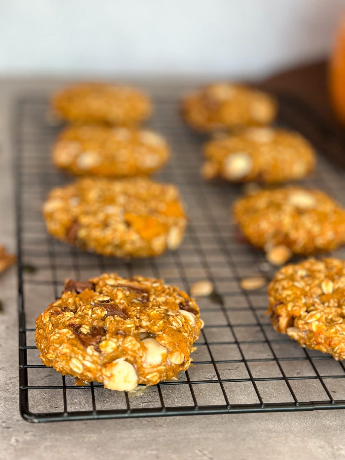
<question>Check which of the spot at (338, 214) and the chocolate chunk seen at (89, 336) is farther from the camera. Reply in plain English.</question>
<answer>The spot at (338, 214) is the farther one.</answer>
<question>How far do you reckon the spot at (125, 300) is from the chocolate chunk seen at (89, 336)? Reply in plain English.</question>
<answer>Looks like 3.3 cm.</answer>
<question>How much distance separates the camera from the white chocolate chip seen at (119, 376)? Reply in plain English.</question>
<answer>It's roughly 38.0 cm from the lens.</answer>
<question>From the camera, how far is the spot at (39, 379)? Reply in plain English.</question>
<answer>Its depth is about 41.0 cm.</answer>
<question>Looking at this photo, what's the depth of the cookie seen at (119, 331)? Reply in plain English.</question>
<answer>39.5 cm from the camera.</answer>
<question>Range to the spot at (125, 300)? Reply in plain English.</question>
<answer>41.8 cm or so.</answer>
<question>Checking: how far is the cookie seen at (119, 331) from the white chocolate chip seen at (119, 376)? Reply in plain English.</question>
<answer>Close to 2.4 cm.</answer>
